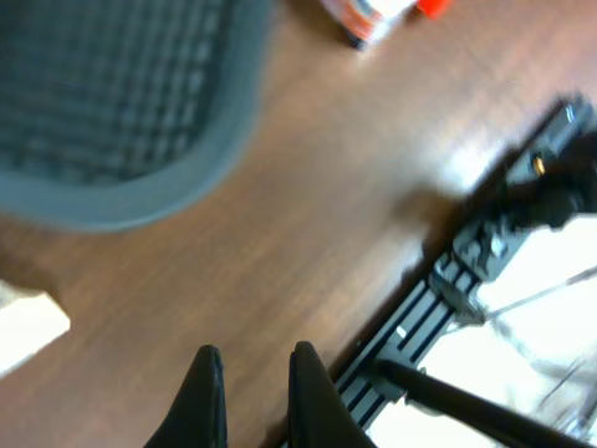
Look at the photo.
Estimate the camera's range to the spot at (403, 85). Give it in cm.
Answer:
About 52.1 centimeters
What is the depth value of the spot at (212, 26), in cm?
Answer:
About 46.3 centimeters
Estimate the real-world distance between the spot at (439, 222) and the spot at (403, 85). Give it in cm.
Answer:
About 18.0 centimeters
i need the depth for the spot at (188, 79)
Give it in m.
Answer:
About 0.448 meters
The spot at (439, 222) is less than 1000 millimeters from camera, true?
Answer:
Yes
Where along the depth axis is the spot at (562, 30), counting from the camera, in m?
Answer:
About 0.590 meters
